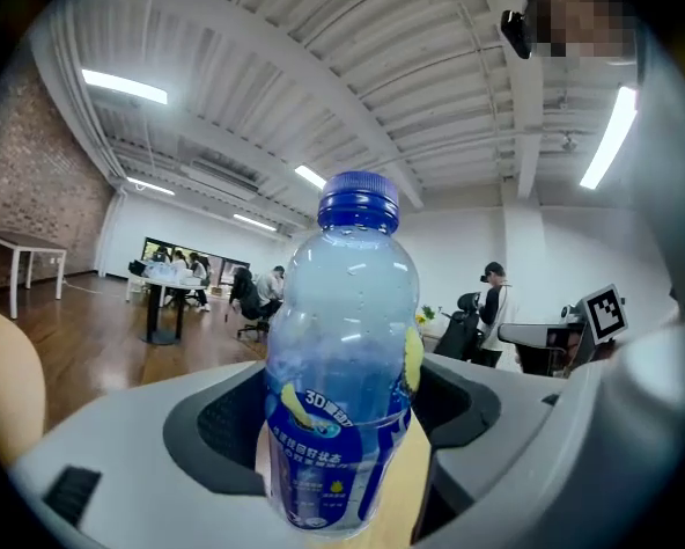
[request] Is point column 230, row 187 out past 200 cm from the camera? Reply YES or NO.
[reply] YES
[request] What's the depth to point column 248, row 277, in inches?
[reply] 88 in
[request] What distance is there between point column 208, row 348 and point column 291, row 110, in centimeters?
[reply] 299 cm
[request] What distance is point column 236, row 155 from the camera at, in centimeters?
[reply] 199 cm
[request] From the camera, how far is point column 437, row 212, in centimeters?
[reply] 262 cm
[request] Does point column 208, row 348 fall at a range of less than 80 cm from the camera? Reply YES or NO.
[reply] NO
